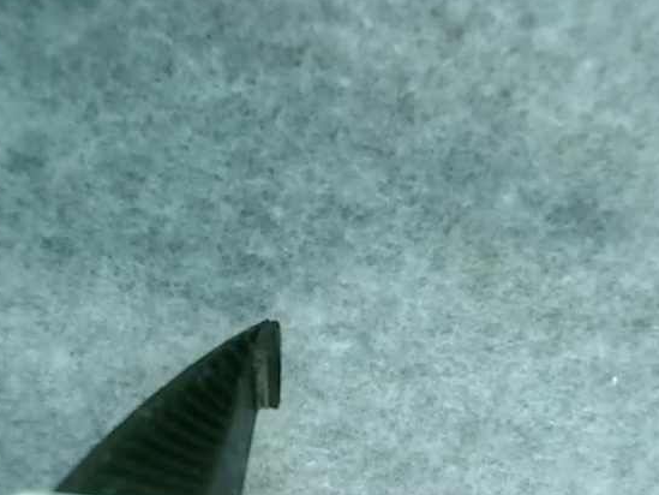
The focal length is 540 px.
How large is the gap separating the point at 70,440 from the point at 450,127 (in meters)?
0.12

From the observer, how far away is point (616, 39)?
0.11 meters

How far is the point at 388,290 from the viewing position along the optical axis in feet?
0.42

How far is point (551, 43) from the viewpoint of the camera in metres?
0.11

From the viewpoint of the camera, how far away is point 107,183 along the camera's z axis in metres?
0.12

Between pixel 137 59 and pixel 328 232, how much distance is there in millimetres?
55

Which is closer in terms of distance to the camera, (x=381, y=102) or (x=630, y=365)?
(x=381, y=102)

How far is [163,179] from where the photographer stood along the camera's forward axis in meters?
0.12

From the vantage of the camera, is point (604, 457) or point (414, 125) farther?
point (604, 457)

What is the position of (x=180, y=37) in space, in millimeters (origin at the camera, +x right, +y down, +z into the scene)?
(-31, -43, 110)

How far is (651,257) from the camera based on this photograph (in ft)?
0.42

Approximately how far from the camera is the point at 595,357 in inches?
5.40

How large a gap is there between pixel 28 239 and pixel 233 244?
4.6 centimetres

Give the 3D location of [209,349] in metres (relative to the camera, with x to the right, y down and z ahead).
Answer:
(-0.029, 0.025, 0.131)

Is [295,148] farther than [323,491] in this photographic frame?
No

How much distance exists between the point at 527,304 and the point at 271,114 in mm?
76

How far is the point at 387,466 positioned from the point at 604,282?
2.80 inches

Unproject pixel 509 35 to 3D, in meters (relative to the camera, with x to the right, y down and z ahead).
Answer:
(0.037, -0.044, 0.111)

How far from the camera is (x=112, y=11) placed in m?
0.11

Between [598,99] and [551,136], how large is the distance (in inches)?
0.47

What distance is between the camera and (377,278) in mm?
128
